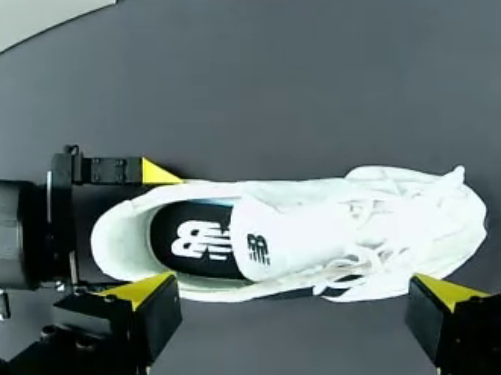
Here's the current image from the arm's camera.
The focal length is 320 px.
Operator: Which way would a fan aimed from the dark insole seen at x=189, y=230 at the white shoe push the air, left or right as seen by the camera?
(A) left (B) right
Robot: B
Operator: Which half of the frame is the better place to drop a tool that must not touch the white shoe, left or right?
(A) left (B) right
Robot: A
